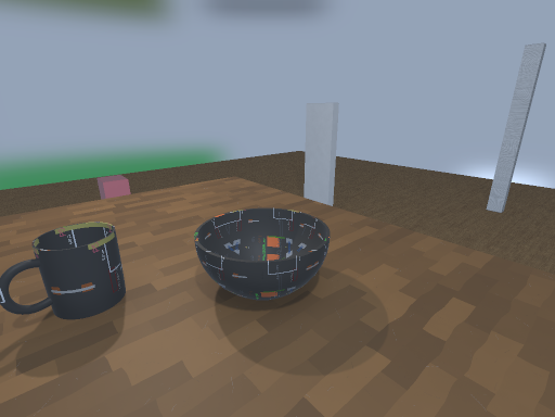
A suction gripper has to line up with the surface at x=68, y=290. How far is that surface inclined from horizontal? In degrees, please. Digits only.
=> 89
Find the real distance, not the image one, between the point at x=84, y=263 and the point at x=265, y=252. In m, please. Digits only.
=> 0.25
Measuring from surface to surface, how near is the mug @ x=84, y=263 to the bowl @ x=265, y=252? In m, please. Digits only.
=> 0.10
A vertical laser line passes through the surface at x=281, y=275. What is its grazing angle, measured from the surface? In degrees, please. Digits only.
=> 10
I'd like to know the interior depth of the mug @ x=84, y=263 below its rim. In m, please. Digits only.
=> 0.08
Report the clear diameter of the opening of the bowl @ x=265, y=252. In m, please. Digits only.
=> 0.17
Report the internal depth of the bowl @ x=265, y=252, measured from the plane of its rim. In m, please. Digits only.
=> 0.08
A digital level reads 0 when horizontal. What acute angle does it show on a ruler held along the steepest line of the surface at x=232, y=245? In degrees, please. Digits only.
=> 56
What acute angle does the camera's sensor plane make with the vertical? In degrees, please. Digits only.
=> 19
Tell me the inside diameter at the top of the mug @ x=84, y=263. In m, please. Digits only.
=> 0.08
